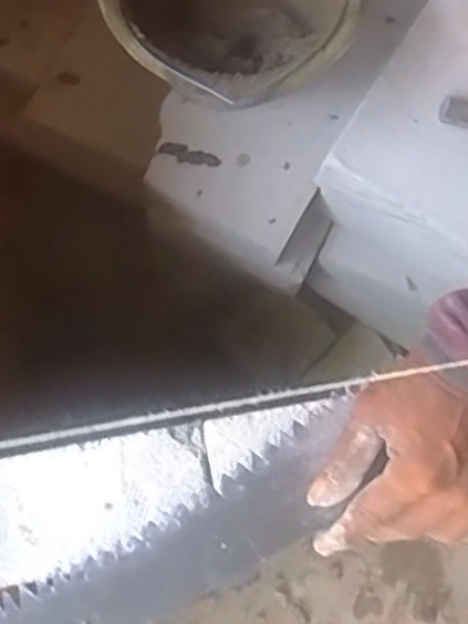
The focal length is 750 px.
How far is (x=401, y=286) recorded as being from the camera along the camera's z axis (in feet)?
2.928

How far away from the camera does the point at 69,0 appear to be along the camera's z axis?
0.911 m

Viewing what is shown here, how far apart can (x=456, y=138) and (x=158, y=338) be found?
0.968 meters

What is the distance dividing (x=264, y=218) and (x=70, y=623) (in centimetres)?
46.9

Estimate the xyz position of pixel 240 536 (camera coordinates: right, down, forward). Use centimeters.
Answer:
(0.2, 13.0, 47.0)

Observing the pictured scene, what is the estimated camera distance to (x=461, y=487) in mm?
442

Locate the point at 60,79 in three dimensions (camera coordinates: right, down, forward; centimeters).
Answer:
(-22.1, -29.7, 91.0)

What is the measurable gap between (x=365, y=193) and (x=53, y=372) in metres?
0.866

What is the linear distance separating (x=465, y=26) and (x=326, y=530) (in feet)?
1.827

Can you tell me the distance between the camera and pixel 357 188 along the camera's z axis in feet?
2.497

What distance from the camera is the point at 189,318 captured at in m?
1.647

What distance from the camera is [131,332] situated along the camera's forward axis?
1580mm

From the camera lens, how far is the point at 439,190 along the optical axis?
0.731 meters

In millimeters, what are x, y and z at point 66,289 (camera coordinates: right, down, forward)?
(-353, -51, 1557)

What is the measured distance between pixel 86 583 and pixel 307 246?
50.8 cm

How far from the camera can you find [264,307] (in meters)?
1.714

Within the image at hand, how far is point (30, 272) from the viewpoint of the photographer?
4.985 feet

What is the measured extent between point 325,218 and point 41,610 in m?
0.556
